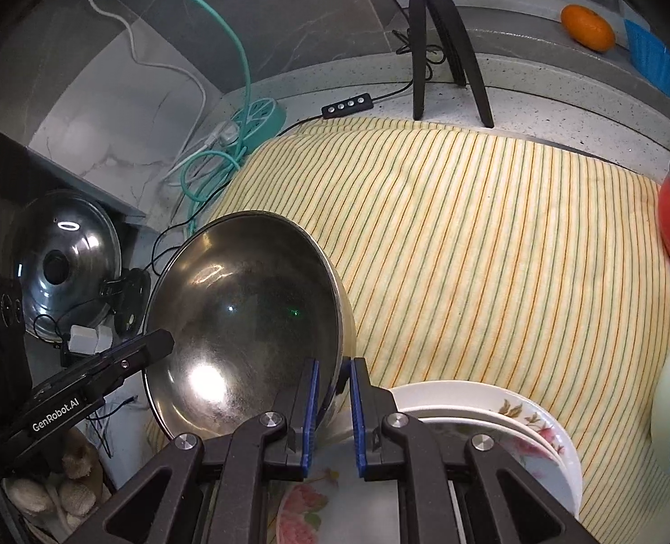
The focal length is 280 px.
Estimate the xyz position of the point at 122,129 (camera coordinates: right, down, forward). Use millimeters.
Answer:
(-347, -245, 311)

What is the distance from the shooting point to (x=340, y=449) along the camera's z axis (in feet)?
0.397

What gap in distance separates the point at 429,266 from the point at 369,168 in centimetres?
11.5

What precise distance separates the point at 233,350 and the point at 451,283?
15.3cm

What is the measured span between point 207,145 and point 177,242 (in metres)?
0.161

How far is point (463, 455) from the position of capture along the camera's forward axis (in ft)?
0.199

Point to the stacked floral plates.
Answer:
[503,414]

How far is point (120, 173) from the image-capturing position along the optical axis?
0.334 m

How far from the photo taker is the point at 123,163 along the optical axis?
13.16 inches

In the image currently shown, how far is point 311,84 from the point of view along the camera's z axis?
380mm

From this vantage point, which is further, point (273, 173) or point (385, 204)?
point (273, 173)

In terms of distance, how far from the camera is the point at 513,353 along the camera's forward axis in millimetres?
145

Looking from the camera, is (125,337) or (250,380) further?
(125,337)

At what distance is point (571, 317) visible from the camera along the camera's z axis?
134mm

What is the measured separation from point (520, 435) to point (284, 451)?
0.105 m

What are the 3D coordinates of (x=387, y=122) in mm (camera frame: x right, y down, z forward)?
(62, -178, 292)

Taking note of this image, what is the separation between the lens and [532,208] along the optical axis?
170mm

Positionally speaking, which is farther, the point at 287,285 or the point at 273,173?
the point at 273,173
